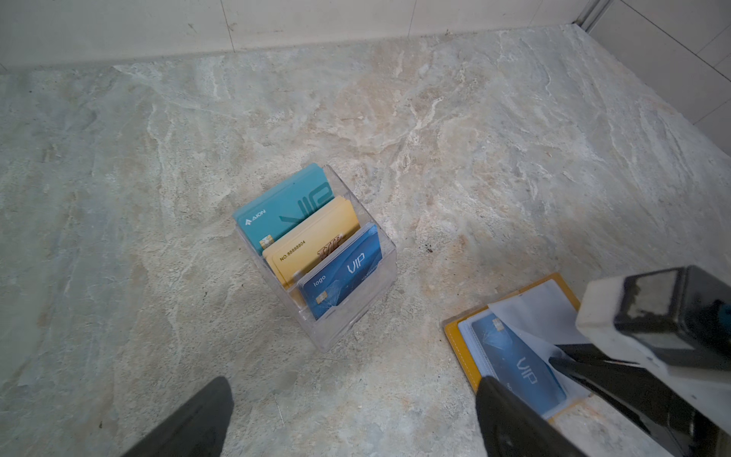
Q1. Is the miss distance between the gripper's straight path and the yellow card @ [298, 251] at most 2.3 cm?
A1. no

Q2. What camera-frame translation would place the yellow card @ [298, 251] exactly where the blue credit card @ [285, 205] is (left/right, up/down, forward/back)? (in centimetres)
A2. 1.2 to the left; 3.7 up; 0.6 forward

